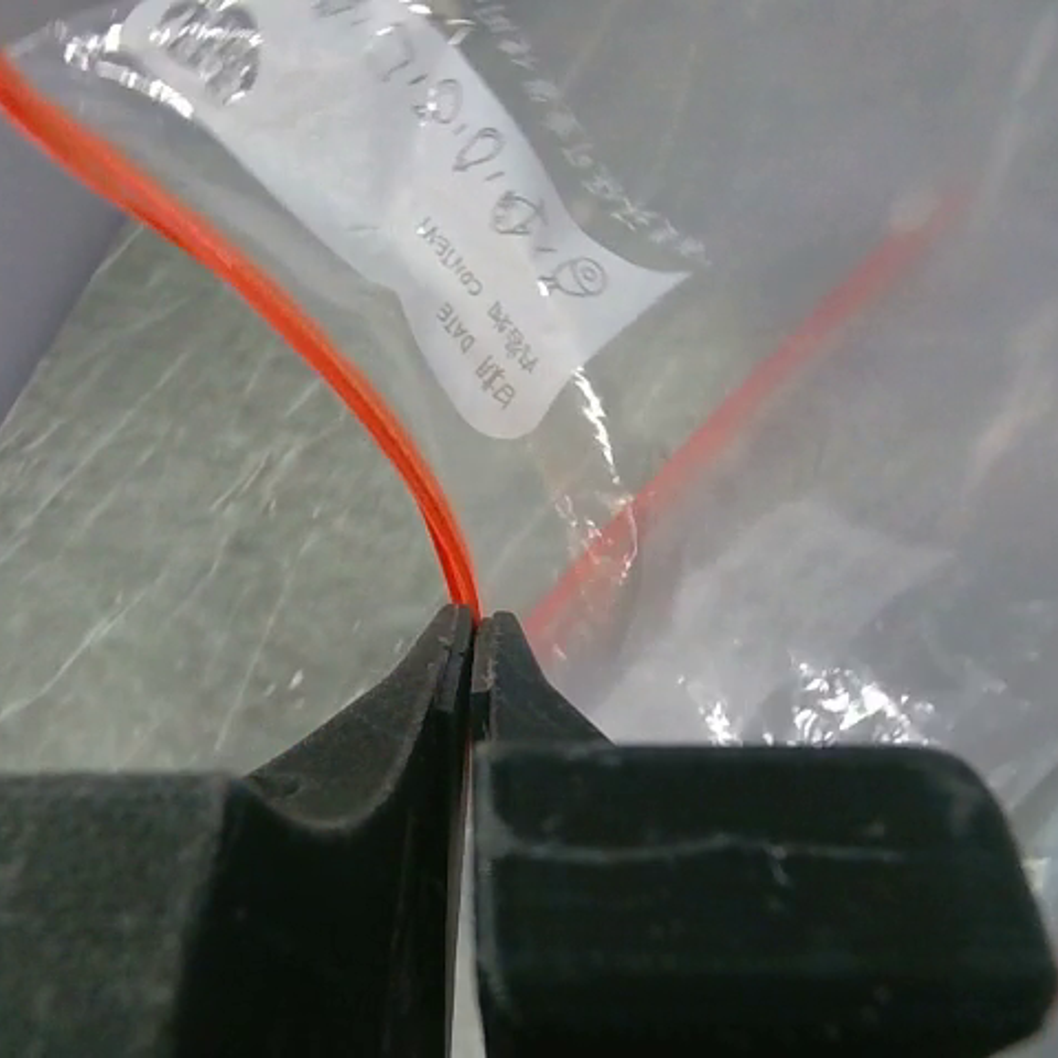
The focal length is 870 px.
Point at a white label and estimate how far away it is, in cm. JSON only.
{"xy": [347, 104], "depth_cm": 18.2}
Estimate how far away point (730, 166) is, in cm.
32.9
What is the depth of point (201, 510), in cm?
40.4
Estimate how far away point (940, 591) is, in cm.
24.2
